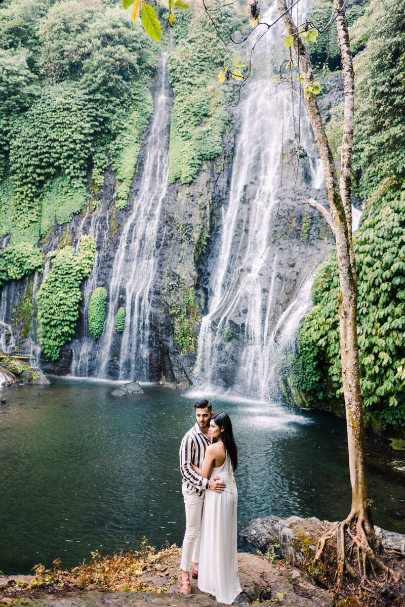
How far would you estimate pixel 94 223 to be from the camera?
17.3m

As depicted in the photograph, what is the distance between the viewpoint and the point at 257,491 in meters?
6.40

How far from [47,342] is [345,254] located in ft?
45.8

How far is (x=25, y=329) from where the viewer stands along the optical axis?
16.2 meters

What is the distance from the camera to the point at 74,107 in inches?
717

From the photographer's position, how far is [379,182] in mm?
9914

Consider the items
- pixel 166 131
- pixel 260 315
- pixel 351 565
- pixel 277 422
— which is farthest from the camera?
pixel 166 131

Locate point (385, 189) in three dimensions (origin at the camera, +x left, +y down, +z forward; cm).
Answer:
(-399, -249, 862)

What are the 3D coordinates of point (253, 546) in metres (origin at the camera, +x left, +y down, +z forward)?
(-0.61, 2.89, 4.69)

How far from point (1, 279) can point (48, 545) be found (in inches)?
554

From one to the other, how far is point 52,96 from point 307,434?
60.7ft

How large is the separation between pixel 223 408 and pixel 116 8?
19.7 m

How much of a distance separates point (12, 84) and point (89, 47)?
402cm

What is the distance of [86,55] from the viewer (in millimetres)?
19359

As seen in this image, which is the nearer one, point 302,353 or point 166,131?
point 302,353

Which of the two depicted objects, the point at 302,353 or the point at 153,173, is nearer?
the point at 302,353

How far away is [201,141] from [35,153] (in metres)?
7.62

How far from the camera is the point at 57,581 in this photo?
10.7ft

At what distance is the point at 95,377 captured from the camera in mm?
15188

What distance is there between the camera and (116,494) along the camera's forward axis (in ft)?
20.1

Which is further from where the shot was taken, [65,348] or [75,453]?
[65,348]

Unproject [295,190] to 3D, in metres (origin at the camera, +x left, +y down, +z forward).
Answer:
(-3.66, -4.44, 15.57)

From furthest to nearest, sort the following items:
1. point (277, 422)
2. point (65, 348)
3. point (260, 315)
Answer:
1. point (65, 348)
2. point (260, 315)
3. point (277, 422)
